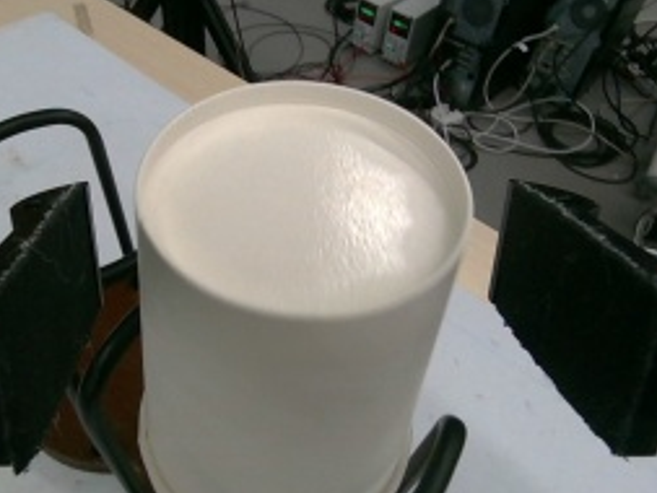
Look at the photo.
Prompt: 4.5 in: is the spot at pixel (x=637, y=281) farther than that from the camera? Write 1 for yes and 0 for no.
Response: 0

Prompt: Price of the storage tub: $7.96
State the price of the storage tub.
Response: The storage tub costs $7.96.

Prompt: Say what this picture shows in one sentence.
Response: The picture shows a plain white container between two black gripper pads, with cables and electronics in the background.

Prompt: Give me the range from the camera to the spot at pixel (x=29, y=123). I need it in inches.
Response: 7.8 in

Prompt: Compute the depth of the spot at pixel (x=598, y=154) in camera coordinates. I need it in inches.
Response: 59.4 in

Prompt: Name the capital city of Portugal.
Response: The capital of Portugal is Lisbon.

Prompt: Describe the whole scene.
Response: A white, round container stands upside down or closed end up between two dark gripper pads, with curved black bars around its lower part. Beneath it is a pale surface with a light wood edge. In the background, there are tangled cables and electronic equipment with lit green displays.

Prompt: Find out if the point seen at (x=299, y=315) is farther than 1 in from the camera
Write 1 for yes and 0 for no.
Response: 1

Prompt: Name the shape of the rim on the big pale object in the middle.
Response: The rim is round.

